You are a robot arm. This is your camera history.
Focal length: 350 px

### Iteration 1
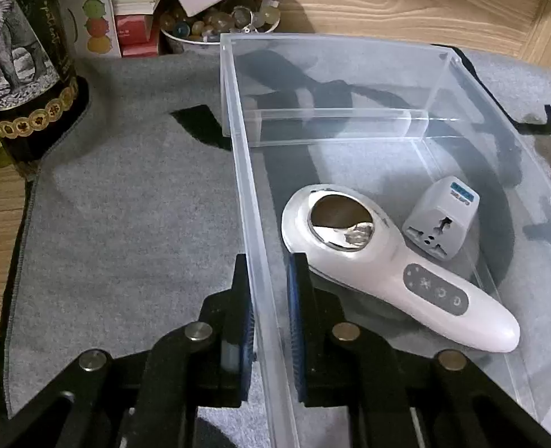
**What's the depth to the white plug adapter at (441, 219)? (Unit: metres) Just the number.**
0.170

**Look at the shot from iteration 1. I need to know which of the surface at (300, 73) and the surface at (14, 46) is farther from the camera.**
surface at (300, 73)

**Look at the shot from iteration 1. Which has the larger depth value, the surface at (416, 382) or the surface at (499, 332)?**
surface at (499, 332)


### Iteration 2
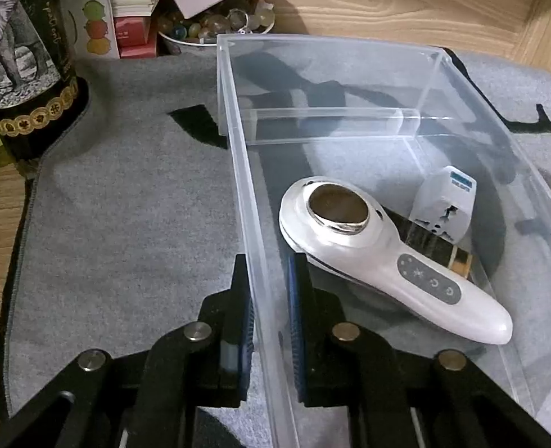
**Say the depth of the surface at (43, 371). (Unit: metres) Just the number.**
0.136

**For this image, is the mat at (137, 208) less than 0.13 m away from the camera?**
no


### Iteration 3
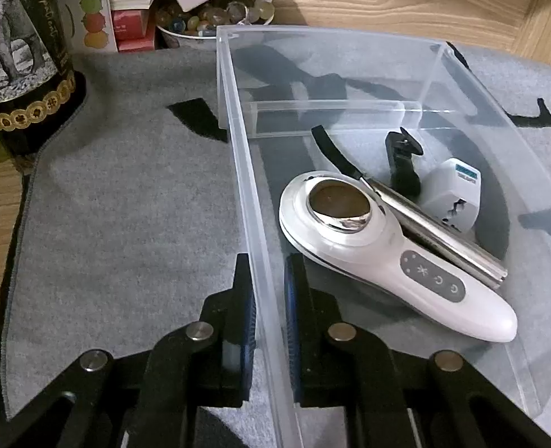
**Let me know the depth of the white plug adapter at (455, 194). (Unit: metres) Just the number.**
0.170

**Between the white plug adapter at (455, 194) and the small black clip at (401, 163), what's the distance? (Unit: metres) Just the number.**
0.049

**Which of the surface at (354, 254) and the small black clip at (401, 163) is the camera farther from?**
small black clip at (401, 163)

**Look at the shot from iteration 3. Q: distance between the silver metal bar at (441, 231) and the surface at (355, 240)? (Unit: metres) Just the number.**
0.055

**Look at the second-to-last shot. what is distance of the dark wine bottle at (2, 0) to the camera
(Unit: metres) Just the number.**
0.102

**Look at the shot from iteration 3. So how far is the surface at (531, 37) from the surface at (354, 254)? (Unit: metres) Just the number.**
0.498

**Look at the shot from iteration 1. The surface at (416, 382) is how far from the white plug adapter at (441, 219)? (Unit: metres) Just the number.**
0.122

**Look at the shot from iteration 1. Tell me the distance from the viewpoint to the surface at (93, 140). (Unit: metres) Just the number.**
0.202

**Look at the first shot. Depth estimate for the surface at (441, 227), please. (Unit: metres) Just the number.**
0.173

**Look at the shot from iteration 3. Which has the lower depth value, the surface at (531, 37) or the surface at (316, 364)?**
surface at (316, 364)

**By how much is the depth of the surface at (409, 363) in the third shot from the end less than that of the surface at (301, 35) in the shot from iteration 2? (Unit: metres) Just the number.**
0.112

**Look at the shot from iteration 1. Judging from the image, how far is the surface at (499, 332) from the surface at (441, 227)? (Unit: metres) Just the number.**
0.068

